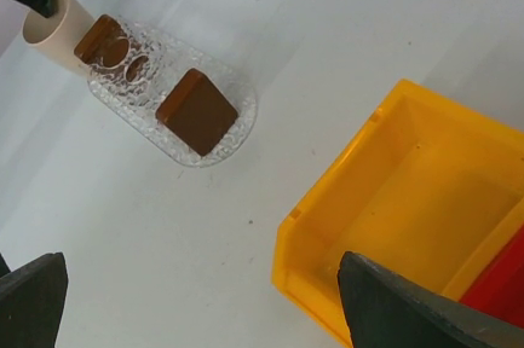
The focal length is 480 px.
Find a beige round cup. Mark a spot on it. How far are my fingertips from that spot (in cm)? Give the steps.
Where the fingertips would meet: pixel (201, 263), depth ≈ 14.9 cm
Beige round cup: pixel (52, 36), depth ≈ 52.9 cm
Forward = object depth - fingertip depth = 52.9 - 14.9 = 38.0 cm
Right of the fingertips ≈ -17.0 cm
Down from the fingertips ≈ -21.1 cm
Straight-line distance = √(forward² + right² + down²) = √(38.0² + (-17.0)² + (-21.1)²) = 46.7 cm
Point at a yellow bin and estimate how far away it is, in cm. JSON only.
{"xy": [437, 183], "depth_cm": 37.3}
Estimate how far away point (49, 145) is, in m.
0.64
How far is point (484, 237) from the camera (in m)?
0.34
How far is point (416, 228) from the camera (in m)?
0.37
